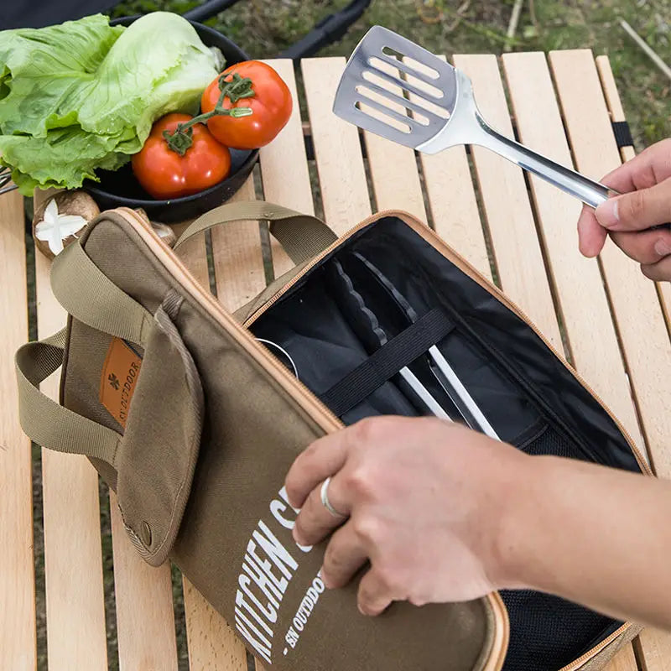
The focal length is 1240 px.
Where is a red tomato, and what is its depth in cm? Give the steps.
Position in the image: (177, 166)
Opposite edges: (132, 166), (230, 156)
Apparent span = √((230 - 132)² + (166 - 156)²) = 99 px
Real span ≈ 7.1 cm
Depth = focal length × real span / apparent span = 1240 × 7.1 / 99 = 88.9 cm
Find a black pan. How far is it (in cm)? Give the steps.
Position in the image: (186, 205)
Opposite edges: (148, 215), (238, 47)
Apparent span = √((238 - 148)² + (215 - 47)²) = 191 px
Real span ≈ 14.1 cm
Depth = focal length × real span / apparent span = 1240 × 14.1 / 191 = 91.5 cm
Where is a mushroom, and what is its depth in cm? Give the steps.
Position in the image: (62, 221)
Opposite edges: (37, 247), (88, 195)
Apparent span = √((88 - 37)² + (247 - 195)²) = 73 px
Real span ≈ 5.3 cm
Depth = focal length × real span / apparent span = 1240 × 5.3 / 73 = 90.0 cm
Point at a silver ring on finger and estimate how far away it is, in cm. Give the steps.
Position in the image: (326, 500)
Opposite edges: (322, 482), (335, 517)
Apparent span = √((335 - 322)² + (517 - 482)²) = 37 px
Real span ≈ 1.9 cm
Depth = focal length × real span / apparent span = 1240 × 1.9 / 37 = 63.7 cm
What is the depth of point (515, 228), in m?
0.968
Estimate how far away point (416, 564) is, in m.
0.614
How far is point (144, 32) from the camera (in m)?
0.898
